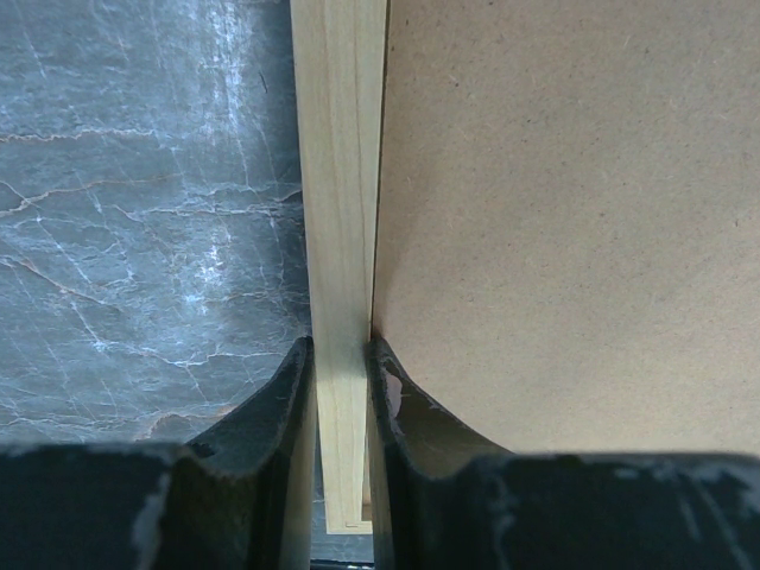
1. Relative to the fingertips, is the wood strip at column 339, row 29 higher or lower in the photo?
higher
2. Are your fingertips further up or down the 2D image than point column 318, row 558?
up
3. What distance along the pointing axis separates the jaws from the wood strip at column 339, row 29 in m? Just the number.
0.012
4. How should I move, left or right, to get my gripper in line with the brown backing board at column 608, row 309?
right
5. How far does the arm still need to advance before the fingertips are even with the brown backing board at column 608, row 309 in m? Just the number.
0.006
